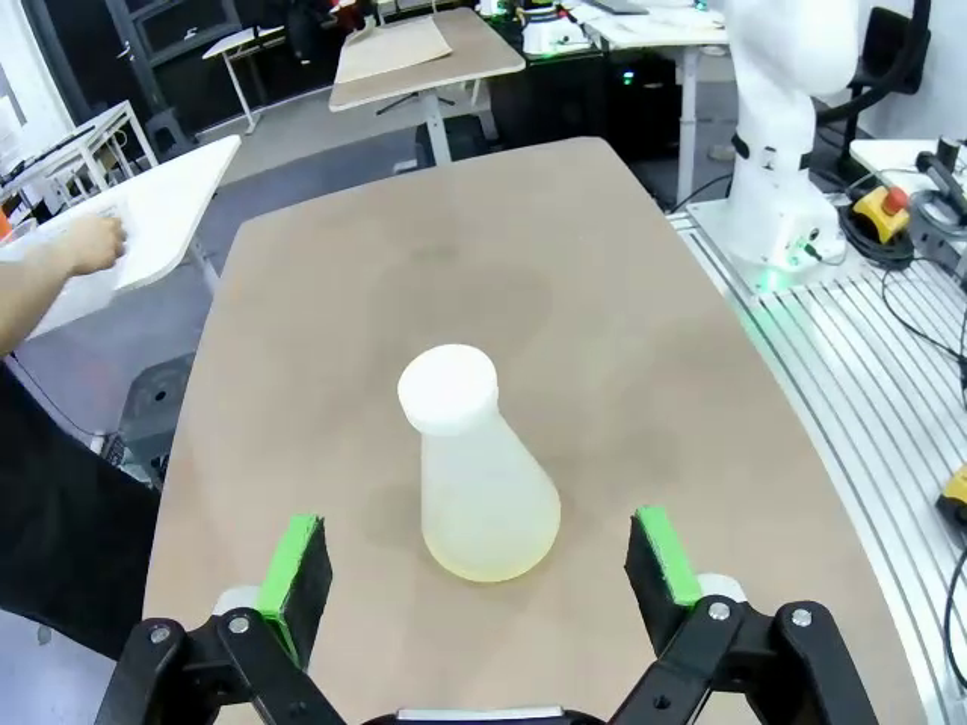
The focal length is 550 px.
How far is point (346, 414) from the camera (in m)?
0.50
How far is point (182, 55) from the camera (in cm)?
346.3
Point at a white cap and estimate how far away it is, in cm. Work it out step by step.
Position in the image: (447, 385)
Edge pixels: (404, 411), (493, 367)
Span in the image = √((493 - 404)² + (411 - 367)²) = 99 px
Physical span ≈ 5.0 cm
Distance from the camera = focal length × physical span / span in the image = 550 × 5.0 / 99 = 27.8 cm
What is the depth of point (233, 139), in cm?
112.5
